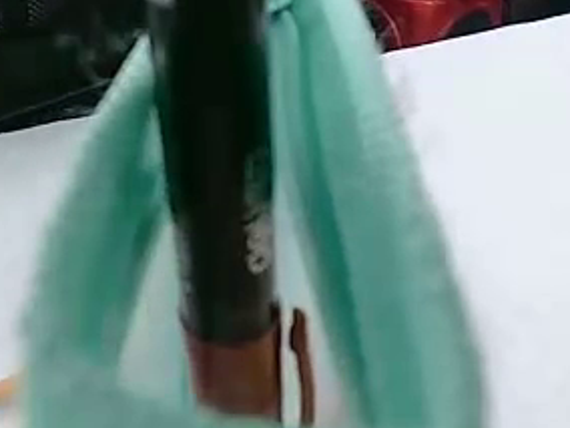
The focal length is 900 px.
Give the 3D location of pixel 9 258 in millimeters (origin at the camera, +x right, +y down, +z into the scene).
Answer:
(-127, 20, 406)

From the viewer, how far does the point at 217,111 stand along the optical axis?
0.12 metres

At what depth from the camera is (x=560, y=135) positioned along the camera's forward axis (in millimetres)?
543

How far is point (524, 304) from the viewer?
1.351 ft

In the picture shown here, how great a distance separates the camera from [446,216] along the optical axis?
18.29 inches

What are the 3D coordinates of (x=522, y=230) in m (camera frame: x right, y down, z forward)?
(0.114, 0.009, 0.460)

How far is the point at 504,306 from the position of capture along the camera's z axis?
0.41m

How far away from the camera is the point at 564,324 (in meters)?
0.40

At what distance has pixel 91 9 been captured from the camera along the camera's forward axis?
0.64 m

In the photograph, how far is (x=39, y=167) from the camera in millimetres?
473

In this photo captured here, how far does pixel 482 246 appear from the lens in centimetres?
44.6

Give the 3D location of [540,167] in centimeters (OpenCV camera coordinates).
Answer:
(13.5, -2.3, 51.1)
